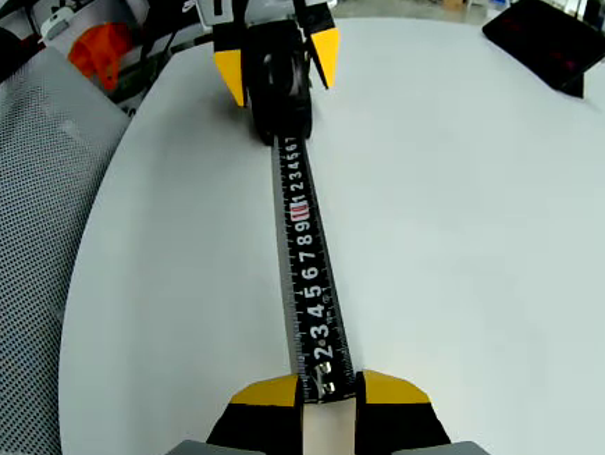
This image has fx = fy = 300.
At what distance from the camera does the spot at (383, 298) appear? roughly 5.8 in
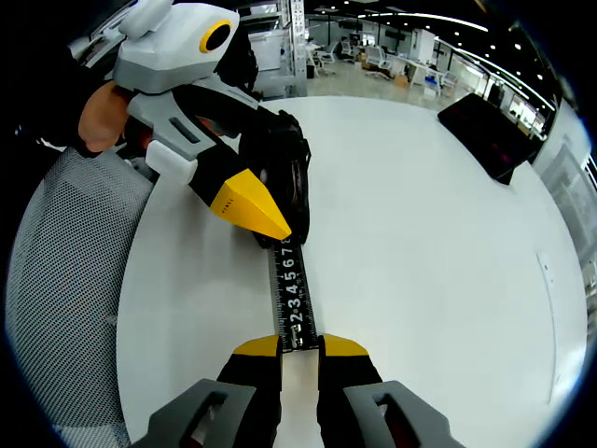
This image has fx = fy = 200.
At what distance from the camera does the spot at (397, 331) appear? roughly 5.0 in
